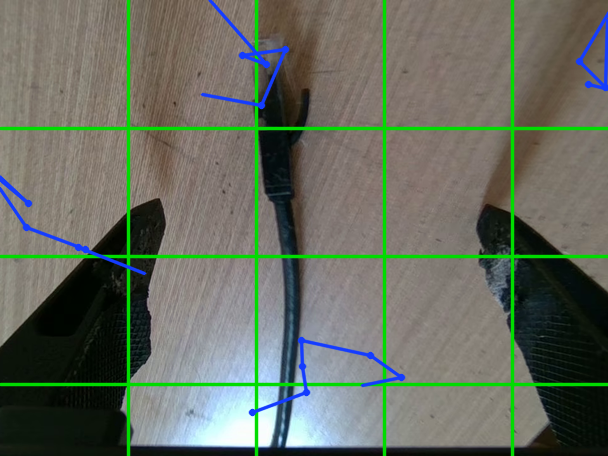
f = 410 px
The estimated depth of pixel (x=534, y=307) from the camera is 9.1 cm.
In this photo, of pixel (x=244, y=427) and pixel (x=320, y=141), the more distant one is pixel (x=244, y=427).
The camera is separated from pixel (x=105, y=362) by 7.4 cm.
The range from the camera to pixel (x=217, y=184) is 12.8 cm.
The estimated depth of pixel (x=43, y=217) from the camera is 13.4 cm.
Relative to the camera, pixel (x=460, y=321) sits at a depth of 15.1 cm.
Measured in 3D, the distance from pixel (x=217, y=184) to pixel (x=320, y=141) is 3.4 cm.
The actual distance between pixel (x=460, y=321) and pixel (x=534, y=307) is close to 6.3 cm.
